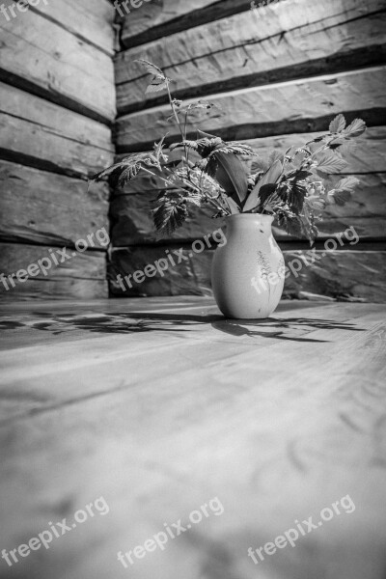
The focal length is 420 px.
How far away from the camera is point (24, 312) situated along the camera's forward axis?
3.69ft

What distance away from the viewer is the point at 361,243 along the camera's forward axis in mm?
1900

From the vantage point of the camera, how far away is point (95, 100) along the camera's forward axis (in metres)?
2.28

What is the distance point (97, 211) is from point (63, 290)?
19.6 inches

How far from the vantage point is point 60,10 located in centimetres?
210

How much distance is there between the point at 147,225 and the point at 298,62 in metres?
1.09

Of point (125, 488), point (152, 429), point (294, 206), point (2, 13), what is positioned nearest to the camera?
point (125, 488)

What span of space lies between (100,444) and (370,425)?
0.18 meters

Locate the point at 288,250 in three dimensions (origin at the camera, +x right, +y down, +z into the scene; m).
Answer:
(0.46, -0.19, 2.03)

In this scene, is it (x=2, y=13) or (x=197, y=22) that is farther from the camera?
(x=197, y=22)

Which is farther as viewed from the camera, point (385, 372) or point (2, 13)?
point (2, 13)

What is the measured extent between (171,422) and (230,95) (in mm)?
2144

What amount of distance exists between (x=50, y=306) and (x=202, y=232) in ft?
3.26

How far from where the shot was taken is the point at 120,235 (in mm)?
2354

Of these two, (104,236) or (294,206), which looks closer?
(294,206)

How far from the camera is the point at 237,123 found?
210cm

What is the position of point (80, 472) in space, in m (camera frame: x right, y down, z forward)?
(-0.06, 0.09, 0.22)

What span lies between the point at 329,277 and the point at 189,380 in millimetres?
1683

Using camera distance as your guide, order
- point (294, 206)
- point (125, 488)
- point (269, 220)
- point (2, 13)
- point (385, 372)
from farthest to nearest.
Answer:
point (2, 13)
point (269, 220)
point (294, 206)
point (385, 372)
point (125, 488)

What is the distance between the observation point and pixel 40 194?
1.97 metres

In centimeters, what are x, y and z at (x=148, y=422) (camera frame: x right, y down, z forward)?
(-3, 9, 28)

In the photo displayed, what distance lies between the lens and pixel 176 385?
0.37 metres

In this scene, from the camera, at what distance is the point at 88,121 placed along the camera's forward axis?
7.44ft
